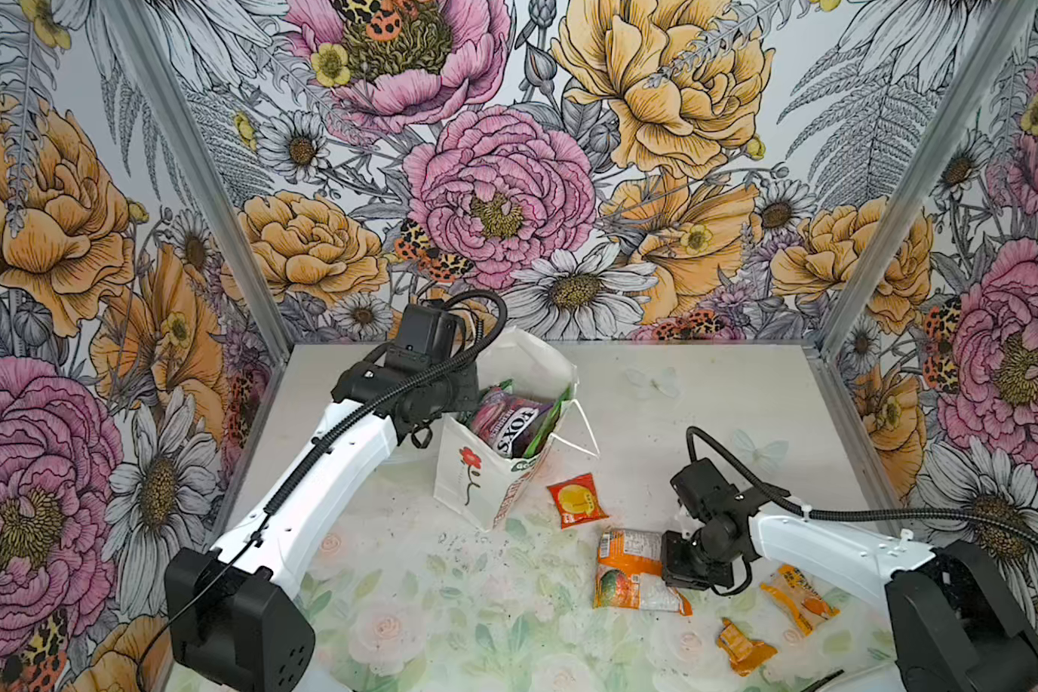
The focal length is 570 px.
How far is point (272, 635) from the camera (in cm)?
42.4
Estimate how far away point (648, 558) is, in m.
0.886
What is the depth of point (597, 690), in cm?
80.5
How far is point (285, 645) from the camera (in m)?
0.445
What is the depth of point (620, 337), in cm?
127.5
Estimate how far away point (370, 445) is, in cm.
52.1
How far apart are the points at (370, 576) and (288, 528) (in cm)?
48.6
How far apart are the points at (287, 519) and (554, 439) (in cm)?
38.4
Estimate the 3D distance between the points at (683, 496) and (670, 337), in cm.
58.1
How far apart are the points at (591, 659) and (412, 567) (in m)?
0.311
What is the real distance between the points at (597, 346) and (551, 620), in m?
0.616
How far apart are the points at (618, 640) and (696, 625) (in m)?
0.121
